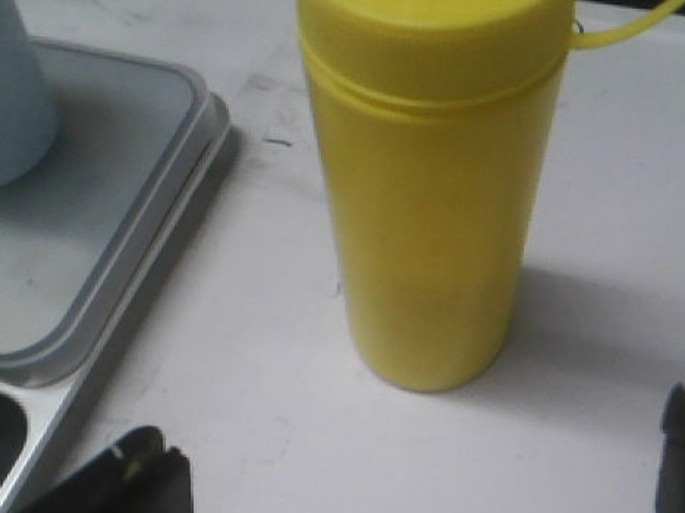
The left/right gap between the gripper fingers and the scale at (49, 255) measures 13 cm left.
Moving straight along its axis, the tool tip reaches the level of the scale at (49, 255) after 15 cm.
